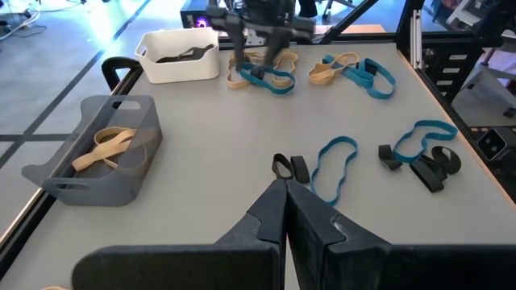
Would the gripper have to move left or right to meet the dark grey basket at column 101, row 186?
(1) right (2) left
(2) left

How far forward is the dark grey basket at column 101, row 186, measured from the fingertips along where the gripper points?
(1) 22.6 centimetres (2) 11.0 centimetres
(1) 22.6 centimetres

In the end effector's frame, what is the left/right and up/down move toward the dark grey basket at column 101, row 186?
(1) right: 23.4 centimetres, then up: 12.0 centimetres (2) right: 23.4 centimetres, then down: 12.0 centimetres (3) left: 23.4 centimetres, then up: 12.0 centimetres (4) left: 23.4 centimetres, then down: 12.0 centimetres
(4) left: 23.4 centimetres, then down: 12.0 centimetres

